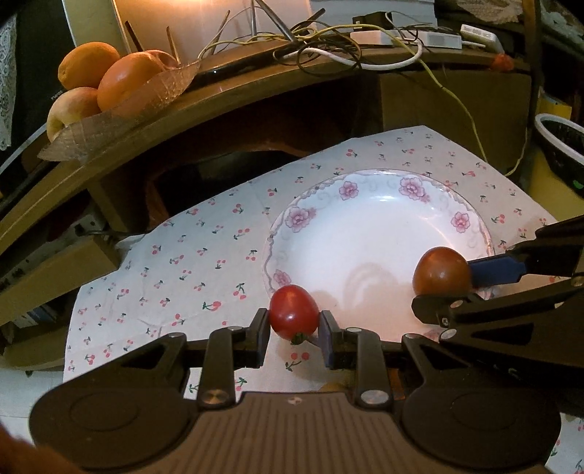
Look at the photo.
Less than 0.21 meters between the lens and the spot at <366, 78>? no
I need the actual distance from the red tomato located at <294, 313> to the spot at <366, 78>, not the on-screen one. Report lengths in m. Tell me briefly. Just about 0.352 meters.
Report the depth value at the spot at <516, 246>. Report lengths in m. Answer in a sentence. Its depth is about 0.119 meters.
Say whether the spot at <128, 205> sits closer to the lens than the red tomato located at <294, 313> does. no
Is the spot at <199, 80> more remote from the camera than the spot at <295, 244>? yes
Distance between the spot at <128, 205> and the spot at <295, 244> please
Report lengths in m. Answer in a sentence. I get 0.255 meters.
